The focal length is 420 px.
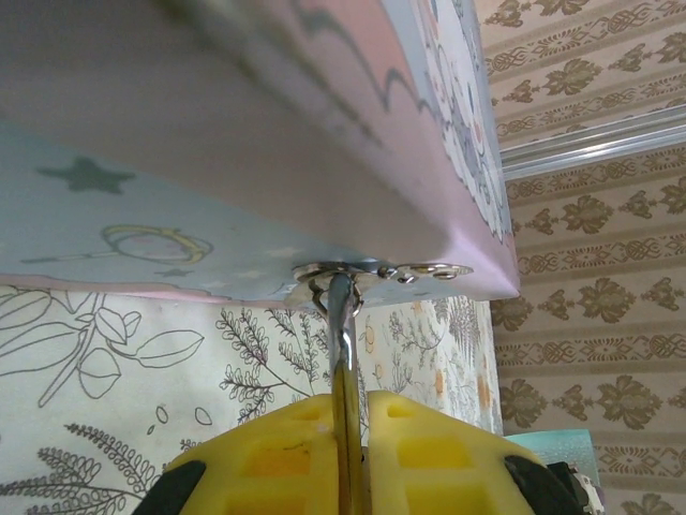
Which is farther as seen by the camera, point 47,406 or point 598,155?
point 598,155

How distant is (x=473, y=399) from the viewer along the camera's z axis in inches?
16.34

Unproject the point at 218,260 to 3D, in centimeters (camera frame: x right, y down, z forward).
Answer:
(-2.2, 0.0, 7.0)

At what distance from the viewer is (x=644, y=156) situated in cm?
65.0

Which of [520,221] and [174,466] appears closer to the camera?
[174,466]

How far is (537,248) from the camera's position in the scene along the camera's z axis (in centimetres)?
67.7

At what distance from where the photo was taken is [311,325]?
0.163 metres

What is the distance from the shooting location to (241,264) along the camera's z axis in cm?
7.4

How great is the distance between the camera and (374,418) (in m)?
0.076

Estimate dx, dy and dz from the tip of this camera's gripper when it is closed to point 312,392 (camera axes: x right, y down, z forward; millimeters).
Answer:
(-15, 16, 63)

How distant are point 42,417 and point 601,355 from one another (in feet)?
2.187

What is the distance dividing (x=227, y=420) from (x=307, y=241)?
0.076 meters

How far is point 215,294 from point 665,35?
2.157 feet

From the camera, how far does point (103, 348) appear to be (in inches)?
3.42

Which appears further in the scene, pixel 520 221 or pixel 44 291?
pixel 520 221

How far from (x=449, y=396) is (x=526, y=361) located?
0.349 m

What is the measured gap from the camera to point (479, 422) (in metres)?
0.422

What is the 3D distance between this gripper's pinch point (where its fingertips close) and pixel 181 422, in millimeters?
44

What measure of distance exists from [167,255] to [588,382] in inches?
25.85

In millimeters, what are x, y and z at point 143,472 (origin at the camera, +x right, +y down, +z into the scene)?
(-45, 47, 91)

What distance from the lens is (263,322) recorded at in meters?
0.137

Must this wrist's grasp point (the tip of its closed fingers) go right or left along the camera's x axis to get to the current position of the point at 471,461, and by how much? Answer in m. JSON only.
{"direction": "right", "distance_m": 0.017}

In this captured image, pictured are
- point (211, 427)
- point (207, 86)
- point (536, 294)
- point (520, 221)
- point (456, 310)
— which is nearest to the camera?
point (207, 86)

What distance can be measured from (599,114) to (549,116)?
7.5cm

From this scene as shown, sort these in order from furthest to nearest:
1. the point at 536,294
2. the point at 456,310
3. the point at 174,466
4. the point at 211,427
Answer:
the point at 536,294, the point at 456,310, the point at 211,427, the point at 174,466

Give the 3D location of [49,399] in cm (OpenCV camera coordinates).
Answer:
(-5.5, 2.6, 7.6)

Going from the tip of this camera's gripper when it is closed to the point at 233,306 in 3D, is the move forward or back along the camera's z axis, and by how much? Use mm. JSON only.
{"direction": "forward", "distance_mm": 31}
